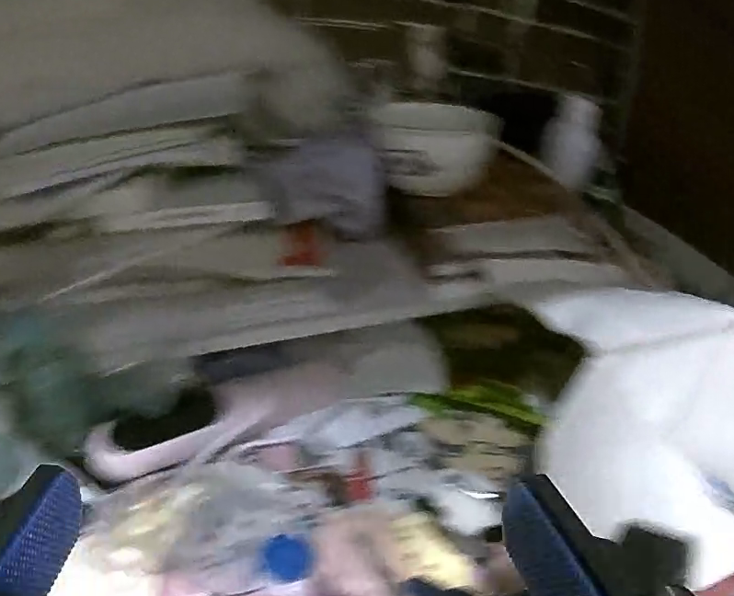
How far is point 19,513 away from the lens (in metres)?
0.08

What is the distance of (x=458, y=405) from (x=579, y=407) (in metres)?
0.17

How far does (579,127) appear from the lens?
0.56 metres

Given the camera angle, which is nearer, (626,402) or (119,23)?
(626,402)

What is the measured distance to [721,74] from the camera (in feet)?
1.99

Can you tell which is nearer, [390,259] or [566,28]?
[390,259]

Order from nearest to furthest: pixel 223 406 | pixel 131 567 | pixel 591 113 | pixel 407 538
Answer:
pixel 131 567, pixel 407 538, pixel 223 406, pixel 591 113

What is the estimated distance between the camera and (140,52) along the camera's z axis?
0.42 meters

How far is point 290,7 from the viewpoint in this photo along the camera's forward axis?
0.61 meters

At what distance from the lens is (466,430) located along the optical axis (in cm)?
43.7

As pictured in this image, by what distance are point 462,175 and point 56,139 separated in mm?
321

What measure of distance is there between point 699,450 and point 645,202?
19.68 inches

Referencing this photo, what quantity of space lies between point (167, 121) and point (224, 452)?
9.33 inches

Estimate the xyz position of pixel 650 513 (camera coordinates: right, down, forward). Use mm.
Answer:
(136, 97, 228)

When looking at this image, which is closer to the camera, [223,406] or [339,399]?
[223,406]

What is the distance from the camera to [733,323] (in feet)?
1.10

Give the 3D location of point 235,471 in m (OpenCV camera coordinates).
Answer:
(-0.087, 0.117, 0.360)

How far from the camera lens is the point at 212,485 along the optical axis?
1.133 ft

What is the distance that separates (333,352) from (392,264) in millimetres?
85

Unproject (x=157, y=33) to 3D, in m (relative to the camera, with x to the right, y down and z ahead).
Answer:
(-0.173, -0.231, 0.426)

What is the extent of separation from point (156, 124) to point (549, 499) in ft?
1.19

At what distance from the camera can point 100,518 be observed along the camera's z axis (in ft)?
1.00

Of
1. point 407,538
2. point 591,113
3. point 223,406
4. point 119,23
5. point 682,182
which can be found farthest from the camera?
point 682,182
